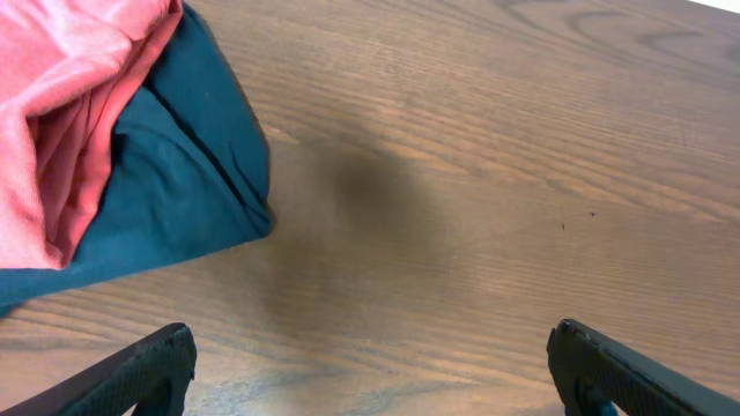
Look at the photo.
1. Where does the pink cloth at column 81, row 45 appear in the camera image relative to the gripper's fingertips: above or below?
In the camera image, the pink cloth at column 81, row 45 is above the gripper's fingertips.
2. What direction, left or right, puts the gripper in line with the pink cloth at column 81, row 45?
Looks like left.
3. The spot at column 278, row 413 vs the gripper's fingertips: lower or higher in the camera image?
In the camera image, the spot at column 278, row 413 appears lower than the gripper's fingertips.
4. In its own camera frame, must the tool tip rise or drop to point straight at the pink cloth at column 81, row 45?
Up.
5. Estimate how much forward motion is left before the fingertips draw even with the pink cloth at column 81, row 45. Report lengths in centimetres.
About 18.2 centimeters.
